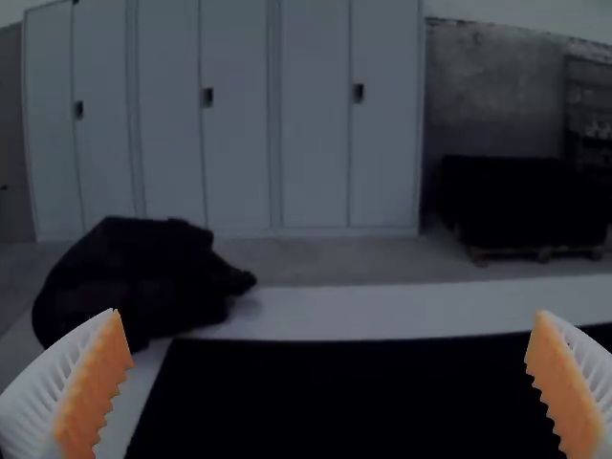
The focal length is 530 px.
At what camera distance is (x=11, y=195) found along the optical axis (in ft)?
11.202

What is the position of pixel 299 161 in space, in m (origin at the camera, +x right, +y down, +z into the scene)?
(-0.224, -0.512, 3.447)

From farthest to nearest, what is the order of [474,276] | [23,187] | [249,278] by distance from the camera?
[23,187], [474,276], [249,278]

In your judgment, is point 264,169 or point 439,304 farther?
point 264,169

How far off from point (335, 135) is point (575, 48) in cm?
218.2

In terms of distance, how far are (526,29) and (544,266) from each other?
1879 millimetres

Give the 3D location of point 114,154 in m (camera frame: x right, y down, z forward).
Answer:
(-1.536, -0.591, 3.361)

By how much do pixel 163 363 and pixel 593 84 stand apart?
4084mm

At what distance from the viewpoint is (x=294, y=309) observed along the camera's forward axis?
1.065 meters

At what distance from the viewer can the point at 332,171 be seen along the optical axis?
3484 mm

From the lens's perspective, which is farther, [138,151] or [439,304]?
[138,151]

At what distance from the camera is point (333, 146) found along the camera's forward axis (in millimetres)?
3422

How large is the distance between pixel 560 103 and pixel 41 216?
4.247m

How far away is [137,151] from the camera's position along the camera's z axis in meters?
3.370

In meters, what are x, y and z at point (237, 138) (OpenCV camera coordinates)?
(-0.631, -0.662, 3.370)

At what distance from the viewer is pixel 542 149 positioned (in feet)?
13.030

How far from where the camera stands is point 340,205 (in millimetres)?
3573

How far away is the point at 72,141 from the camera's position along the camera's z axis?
10.821 ft

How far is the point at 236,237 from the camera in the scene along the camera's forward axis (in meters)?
3.633

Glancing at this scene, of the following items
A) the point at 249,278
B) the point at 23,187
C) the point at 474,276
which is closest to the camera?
the point at 249,278

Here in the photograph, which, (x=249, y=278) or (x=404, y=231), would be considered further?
(x=404, y=231)

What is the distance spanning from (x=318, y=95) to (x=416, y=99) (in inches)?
25.07

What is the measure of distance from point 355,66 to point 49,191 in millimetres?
2416
